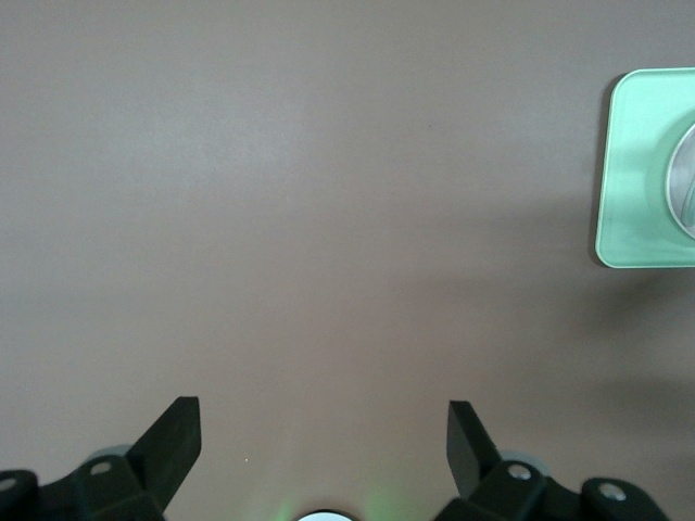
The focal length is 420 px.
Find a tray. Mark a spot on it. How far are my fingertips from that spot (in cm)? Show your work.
Where the fingertips would meet: at (324, 424), depth ≈ 16.4 cm
Tray: at (641, 163), depth ≈ 57.6 cm
Ahead = object depth - fingertip depth = 57.6 - 16.4 = 41.2 cm
Right of the fingertips ≈ 41.1 cm
Down from the fingertips ≈ -20.3 cm
Total distance = √(ahead² + right² + down²) = √(41.2² + 41.1² + (-20.3)²) = 61.6 cm
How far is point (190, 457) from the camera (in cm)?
14.5
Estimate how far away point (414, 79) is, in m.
0.564
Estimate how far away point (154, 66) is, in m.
0.567
